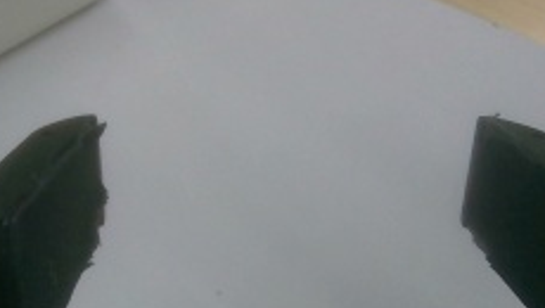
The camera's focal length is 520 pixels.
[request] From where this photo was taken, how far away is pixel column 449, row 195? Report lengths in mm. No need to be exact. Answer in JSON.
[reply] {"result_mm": 241}
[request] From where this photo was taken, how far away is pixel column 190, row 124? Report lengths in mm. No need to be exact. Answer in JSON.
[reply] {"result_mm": 263}
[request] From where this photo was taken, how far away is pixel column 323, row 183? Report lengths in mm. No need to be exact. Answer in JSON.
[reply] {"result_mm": 243}
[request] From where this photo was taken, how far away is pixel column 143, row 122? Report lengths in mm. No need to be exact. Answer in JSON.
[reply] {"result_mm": 263}
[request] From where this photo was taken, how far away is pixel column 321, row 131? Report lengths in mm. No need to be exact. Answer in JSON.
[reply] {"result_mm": 262}
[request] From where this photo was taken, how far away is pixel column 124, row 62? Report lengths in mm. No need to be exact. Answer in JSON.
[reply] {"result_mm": 289}
